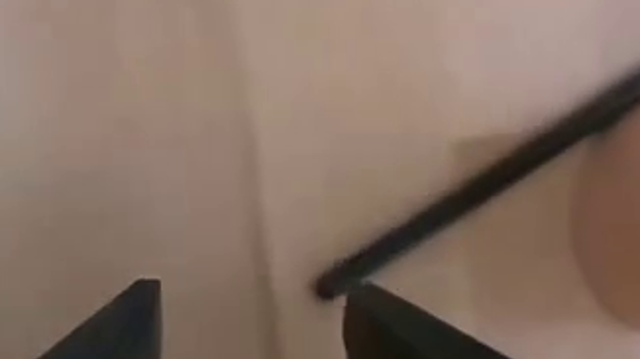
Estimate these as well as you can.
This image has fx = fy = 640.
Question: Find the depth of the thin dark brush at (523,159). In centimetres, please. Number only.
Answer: 15.5

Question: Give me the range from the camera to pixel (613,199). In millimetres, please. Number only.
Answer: 153

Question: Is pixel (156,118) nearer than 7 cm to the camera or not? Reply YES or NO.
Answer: NO.

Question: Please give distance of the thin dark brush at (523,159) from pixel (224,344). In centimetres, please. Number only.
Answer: 8.0

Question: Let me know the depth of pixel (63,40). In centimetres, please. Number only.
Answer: 11.3

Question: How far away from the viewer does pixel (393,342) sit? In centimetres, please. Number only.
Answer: 8.7

